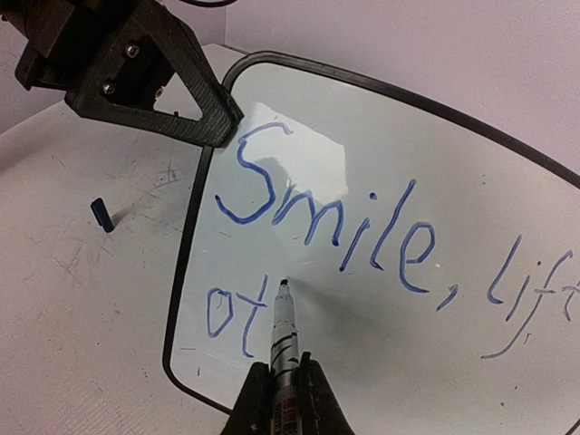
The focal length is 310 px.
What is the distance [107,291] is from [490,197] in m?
0.29

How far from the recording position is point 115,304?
239 millimetres

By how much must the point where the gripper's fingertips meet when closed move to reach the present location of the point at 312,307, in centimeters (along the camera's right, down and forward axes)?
(1.2, -0.7, 5.6)

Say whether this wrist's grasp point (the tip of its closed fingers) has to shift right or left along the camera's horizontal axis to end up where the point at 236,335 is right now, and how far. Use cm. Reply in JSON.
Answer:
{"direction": "left", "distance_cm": 2.9}

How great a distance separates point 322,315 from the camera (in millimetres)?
149

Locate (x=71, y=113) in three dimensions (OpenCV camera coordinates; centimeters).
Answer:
(-35.9, -17.7, 42.3)

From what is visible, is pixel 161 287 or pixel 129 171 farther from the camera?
pixel 129 171

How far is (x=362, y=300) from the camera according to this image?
0.466 ft

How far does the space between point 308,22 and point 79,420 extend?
704mm

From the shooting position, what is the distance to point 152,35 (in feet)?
0.39

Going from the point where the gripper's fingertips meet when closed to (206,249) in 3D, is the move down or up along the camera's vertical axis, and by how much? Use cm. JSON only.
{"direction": "up", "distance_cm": 3.5}

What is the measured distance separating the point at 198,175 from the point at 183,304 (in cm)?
7.5

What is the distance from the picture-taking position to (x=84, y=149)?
0.37 m

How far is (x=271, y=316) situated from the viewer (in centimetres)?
15.6

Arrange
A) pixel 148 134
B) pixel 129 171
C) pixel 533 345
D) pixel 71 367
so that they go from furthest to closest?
1. pixel 148 134
2. pixel 129 171
3. pixel 71 367
4. pixel 533 345

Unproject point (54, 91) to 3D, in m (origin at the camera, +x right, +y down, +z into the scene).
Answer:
(-0.426, -0.236, 0.440)

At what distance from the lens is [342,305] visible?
0.14 meters

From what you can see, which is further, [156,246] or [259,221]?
[156,246]

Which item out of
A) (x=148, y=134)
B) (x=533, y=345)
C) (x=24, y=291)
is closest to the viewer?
(x=533, y=345)

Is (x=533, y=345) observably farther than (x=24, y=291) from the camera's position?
No

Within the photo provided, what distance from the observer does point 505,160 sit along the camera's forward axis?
0.11 metres

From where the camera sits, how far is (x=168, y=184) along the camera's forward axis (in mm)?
340

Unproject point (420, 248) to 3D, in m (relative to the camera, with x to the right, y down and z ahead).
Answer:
(0.061, 0.013, 0.130)

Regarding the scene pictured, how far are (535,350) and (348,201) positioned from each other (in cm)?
13.6

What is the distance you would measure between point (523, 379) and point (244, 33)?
80.3cm

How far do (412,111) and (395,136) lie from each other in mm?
13

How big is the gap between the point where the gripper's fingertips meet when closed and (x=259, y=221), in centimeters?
7.4
